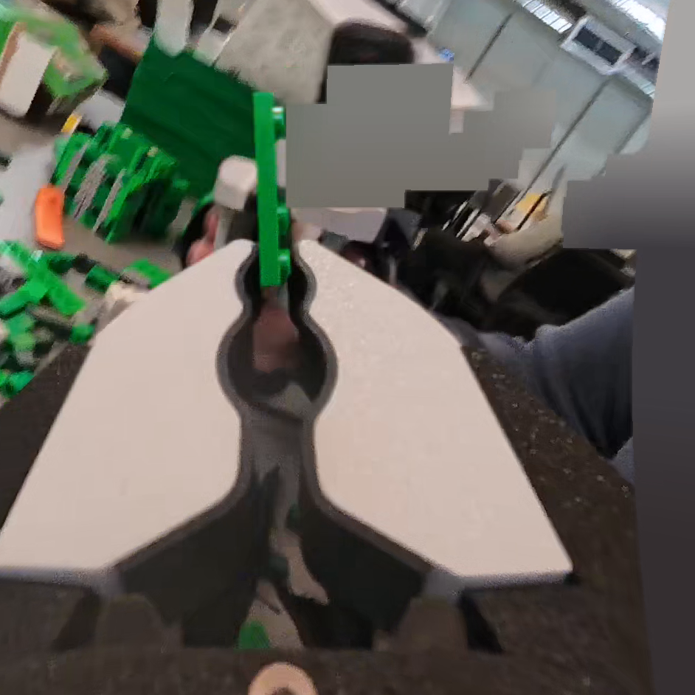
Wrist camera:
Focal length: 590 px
point column 273, row 85 to point column 326, row 435 depth separation = 45.5 cm
more remote of point column 97, row 244 and point column 21, row 445 = point column 97, row 244
point column 393, row 567 range from camera = 7.0 cm
lens-to-point column 581, row 403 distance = 42.6 cm
measured depth of point column 544, row 499 = 7.7 cm
